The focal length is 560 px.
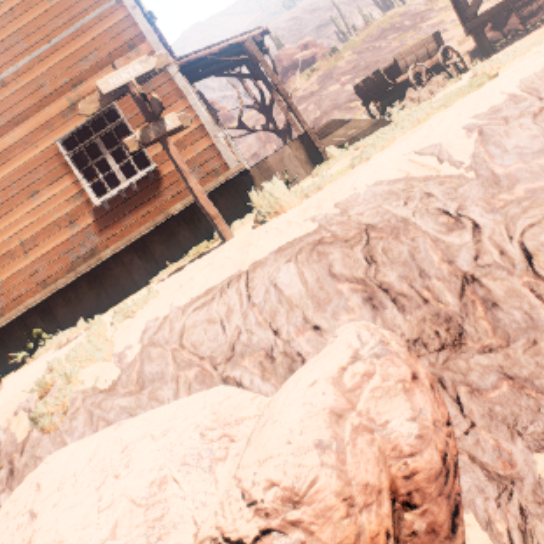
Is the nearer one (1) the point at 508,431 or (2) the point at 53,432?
(1) the point at 508,431

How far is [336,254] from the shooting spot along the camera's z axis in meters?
5.16

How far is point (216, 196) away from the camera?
10599 mm

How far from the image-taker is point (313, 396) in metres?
3.99

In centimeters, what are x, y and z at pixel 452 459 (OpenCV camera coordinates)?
(113, 114, 399)

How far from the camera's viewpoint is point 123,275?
1084cm

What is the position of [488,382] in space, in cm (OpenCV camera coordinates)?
(147, 70, 423)

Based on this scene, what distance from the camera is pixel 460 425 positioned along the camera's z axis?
4.18 metres

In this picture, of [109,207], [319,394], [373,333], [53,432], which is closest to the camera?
[319,394]

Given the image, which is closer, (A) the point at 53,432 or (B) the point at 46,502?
(B) the point at 46,502

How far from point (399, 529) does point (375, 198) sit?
2740 mm

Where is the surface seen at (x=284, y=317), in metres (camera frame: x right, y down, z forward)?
(0.09, 0.35, 5.12)

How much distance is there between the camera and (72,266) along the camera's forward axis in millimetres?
10694

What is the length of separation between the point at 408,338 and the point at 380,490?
1.29 meters

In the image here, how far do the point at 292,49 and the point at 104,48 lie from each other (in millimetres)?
32674

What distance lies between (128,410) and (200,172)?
235 inches

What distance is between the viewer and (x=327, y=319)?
4.93 metres

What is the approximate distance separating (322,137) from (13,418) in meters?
9.83

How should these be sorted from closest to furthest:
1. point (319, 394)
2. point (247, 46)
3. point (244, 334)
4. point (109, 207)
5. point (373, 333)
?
point (319, 394) → point (373, 333) → point (244, 334) → point (109, 207) → point (247, 46)

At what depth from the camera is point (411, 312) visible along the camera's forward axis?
4641mm

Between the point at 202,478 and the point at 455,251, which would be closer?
the point at 202,478

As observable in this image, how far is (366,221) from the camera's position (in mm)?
5244

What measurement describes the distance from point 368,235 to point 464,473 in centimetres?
197
